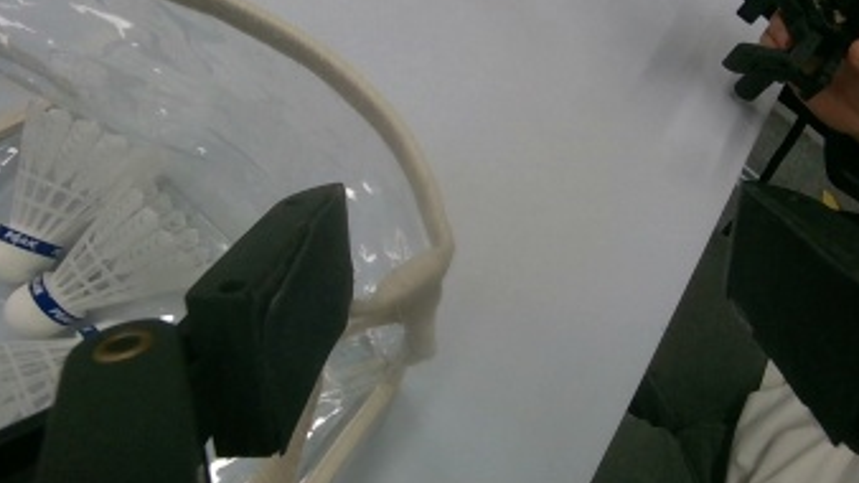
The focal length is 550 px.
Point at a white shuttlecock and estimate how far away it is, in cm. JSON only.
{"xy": [74, 158], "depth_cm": 25.6}
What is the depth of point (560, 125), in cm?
43.3
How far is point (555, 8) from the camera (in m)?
0.489
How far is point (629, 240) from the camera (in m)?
0.409
